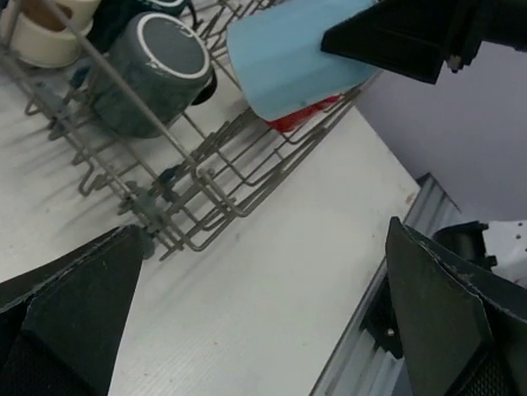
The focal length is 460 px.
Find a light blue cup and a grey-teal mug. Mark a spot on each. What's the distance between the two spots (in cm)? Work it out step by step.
Light blue cup: pixel (284, 73), depth ≈ 32.9 cm
Grey-teal mug: pixel (160, 55), depth ≈ 38.8 cm
Gap in the image plane ≈ 10.9 cm
Depth gap = 38.8 - 32.9 = 5.9 cm
Straight-line distance = √(gap in the image plane² + depth gap²) = √(10.9² + 5.9²) = 12.4 cm
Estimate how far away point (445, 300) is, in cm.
10.5
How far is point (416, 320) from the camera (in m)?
0.124
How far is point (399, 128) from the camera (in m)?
0.860
